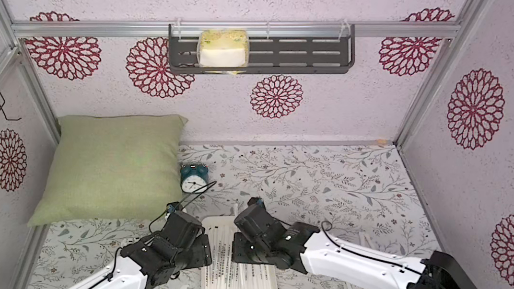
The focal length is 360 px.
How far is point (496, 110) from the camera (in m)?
0.865
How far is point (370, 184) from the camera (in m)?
1.131
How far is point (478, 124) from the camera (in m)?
0.924
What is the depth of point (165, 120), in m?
1.164
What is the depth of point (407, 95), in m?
1.152
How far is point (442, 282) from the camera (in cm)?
51.0
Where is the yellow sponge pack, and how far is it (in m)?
(217, 50), 0.921 m
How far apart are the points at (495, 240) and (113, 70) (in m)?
1.112
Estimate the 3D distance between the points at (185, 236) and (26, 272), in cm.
55.5
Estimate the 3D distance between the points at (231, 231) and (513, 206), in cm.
67.0
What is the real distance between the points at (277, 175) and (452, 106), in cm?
53.6
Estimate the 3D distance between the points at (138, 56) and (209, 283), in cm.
66.6
